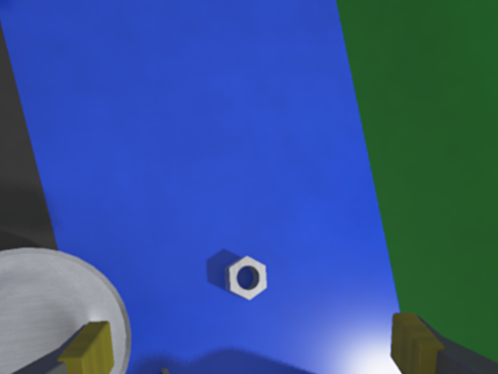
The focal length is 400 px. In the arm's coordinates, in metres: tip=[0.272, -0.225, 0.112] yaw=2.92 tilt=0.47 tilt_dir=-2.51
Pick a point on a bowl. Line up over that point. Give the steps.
Bowl: at (19, 327)
Spot straight below the gripper: (195, 313)
Offset right in the image ~ -0.103 m
Offset up in the image ~ -0.002 m
Image right, in the arm's axes = (cos(yaw), sin(yaw)) = (cos(2.92), sin(2.92)) = (-0.976, 0.220)
Image up, in the arm's axes = (-sin(yaw), cos(yaw)) = (-0.220, -0.976)
Move = offset right * image right + offset up * image up = -0.103 * (-0.976, 0.220) + (-0.002) * (-0.220, -0.976) = (0.101, -0.021) m
New position = tip + move = (0.272, -0.225) + (0.101, -0.021) = (0.373, -0.246) m
Length of the move = sqrt(0.101**2 + (-0.021)**2) = 0.103 m
Already lined up (within 0.02 m)? 0.103 >= 0.02, so no
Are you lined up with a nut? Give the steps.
Nut: at (256, 280)
Spot straight below the gripper: (195, 313)
Offset right in the image ~ 0.042 m
Offset up in the image ~ 0.021 m
Image right, in the arm's axes = (cos(yaw), sin(yaw)) = (cos(2.92), sin(2.92)) = (-0.976, 0.220)
Image up, in the arm's axes = (-sin(yaw), cos(yaw)) = (-0.220, -0.976)
Move = offset right * image right + offset up * image up = 0.042 * (-0.976, 0.220) + 0.021 * (-0.220, -0.976) = (-0.046, -0.011) m
New position = tip + move = (0.272, -0.225) + (-0.046, -0.011) = (0.226, -0.236) m
Length of the move = sqrt((-0.046)**2 + (-0.011)**2) = 0.047 m
Lined up (within 0.02 m)? 0.047 >= 0.02, so no
